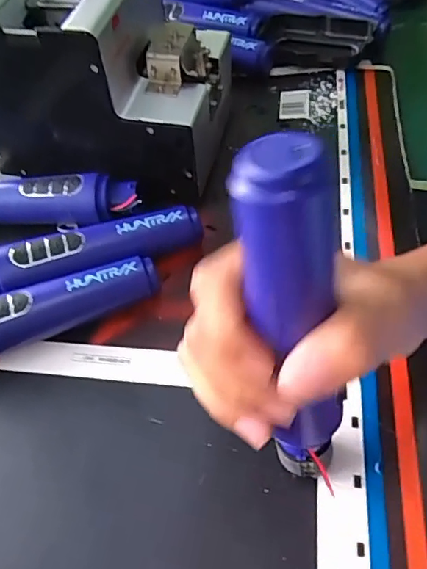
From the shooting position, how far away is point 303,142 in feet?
0.55

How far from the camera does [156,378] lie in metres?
0.34

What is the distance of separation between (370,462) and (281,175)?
200 mm

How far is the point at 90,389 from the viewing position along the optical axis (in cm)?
33.5

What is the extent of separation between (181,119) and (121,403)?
7.70 inches

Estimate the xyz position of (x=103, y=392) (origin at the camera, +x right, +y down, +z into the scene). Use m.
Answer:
(-0.071, 0.069, 0.333)

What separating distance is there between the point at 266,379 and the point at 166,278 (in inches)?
7.27

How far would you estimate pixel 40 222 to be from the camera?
15.98 inches

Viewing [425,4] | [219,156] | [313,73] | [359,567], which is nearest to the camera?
[359,567]

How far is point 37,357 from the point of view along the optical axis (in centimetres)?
34.9

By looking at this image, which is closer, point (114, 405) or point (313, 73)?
point (114, 405)

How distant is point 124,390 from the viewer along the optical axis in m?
0.33

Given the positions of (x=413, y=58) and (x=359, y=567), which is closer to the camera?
(x=359, y=567)

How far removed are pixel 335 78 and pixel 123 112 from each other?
230mm

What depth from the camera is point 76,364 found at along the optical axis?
34.4 cm

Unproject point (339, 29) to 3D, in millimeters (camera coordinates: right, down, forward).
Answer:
(121, -248, 501)

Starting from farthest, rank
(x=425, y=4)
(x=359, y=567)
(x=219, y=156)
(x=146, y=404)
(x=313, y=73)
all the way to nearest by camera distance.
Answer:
(x=425, y=4) > (x=313, y=73) > (x=219, y=156) > (x=146, y=404) > (x=359, y=567)

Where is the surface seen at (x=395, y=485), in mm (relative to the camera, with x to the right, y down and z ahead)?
(96, 107, 288)

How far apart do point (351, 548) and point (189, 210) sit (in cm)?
23.3

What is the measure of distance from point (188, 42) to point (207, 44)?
3.6cm

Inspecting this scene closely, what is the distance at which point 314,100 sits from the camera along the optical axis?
476 mm

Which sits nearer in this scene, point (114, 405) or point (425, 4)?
point (114, 405)

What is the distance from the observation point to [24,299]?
33.1cm
